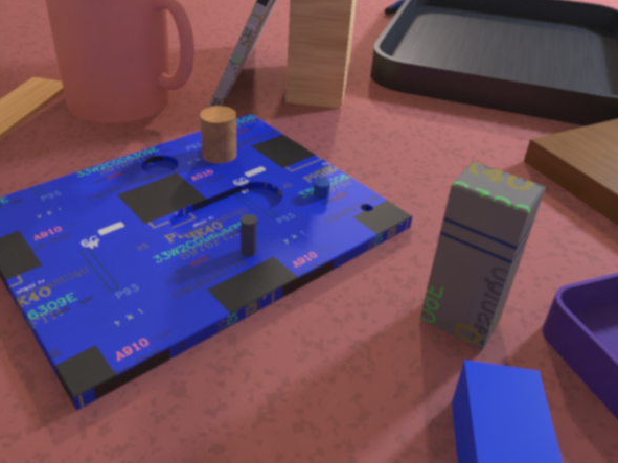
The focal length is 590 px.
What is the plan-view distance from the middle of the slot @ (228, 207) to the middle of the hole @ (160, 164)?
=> About 62 mm
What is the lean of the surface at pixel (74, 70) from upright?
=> About 1 degree
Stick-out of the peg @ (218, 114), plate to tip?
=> About 29 mm
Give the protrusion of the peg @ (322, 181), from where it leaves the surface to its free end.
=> About 9 mm
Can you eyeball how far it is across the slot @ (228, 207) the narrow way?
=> About 29 mm
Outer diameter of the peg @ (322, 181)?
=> About 10 mm
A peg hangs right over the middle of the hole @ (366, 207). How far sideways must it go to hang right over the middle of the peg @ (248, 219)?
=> About 77 mm
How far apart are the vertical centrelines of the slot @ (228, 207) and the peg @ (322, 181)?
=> About 55 mm
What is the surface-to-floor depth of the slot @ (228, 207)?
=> About 5 mm
